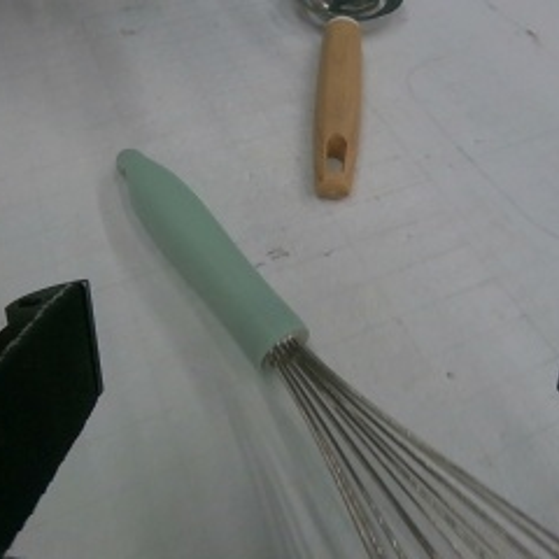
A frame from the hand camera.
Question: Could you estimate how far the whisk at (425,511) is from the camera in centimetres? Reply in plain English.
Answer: Close to 16.0 cm.

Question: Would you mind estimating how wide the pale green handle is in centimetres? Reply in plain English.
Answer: Close to 2.4 cm.

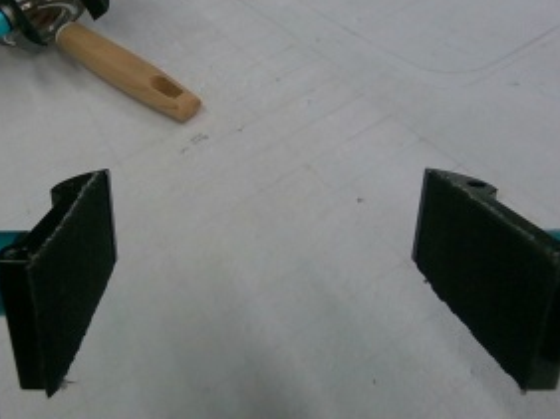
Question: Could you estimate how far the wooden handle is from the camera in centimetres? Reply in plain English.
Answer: Close to 25.0 cm.

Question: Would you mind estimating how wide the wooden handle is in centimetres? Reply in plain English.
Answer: Close to 2.1 cm.

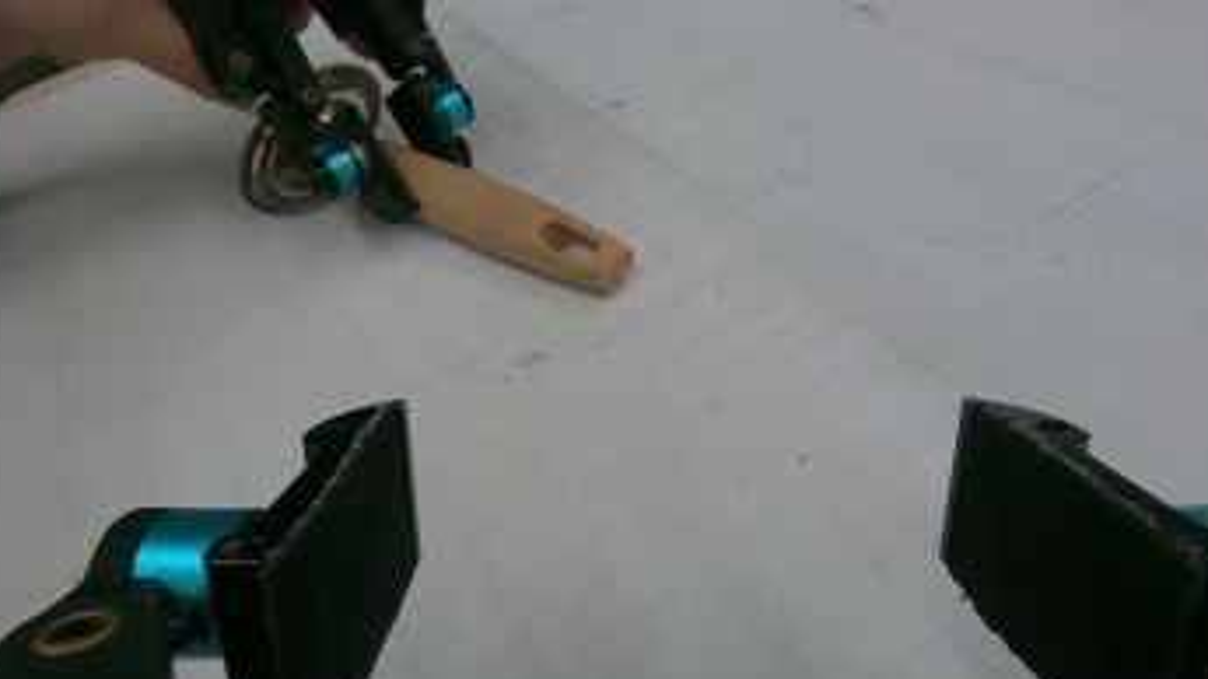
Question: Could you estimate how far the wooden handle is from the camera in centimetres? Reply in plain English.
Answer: Close to 25.2 cm.

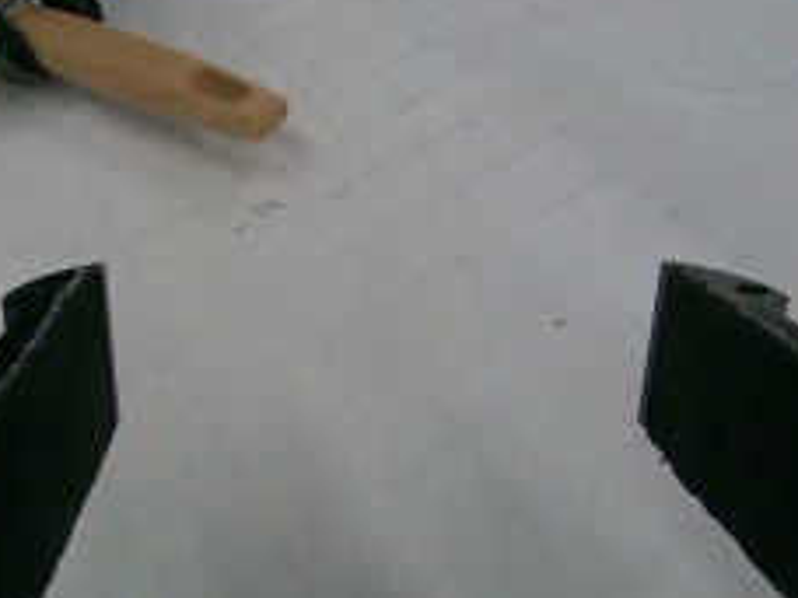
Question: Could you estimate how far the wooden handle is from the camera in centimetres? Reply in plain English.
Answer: Close to 23.8 cm.

